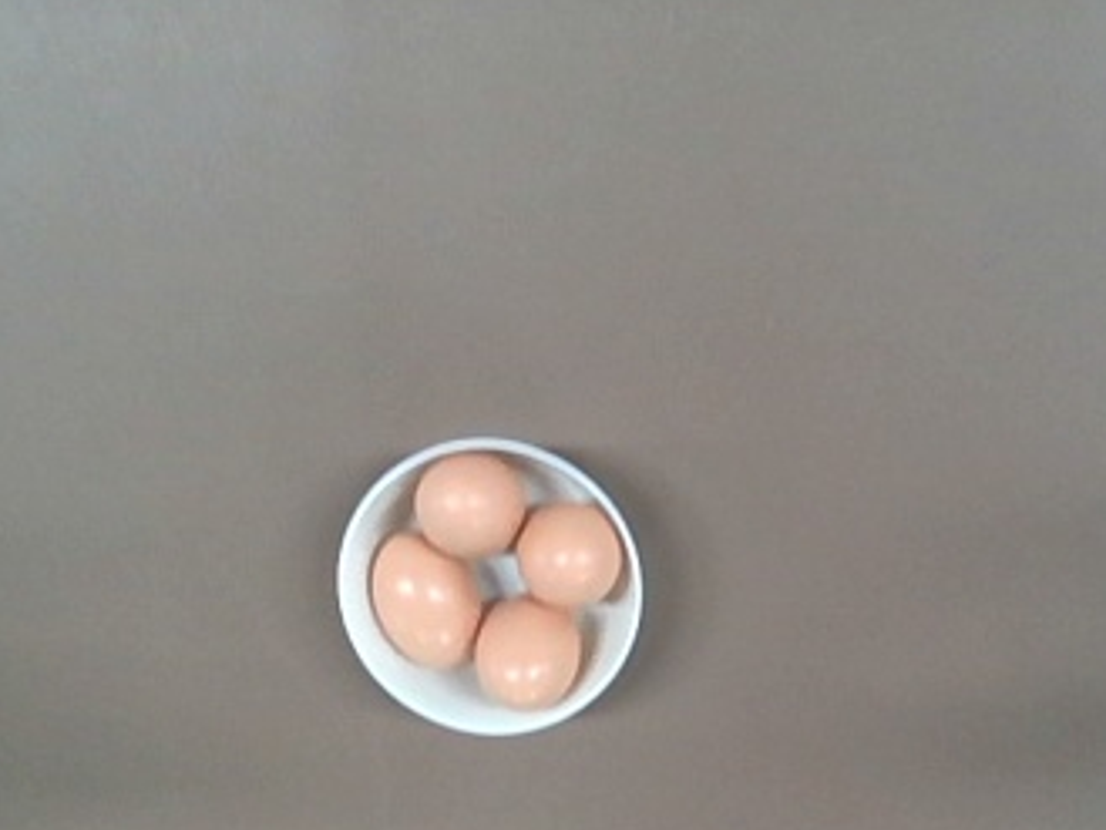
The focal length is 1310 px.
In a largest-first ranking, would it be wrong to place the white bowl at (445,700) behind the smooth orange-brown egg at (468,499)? Yes
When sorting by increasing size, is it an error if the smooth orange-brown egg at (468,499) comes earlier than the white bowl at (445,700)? No
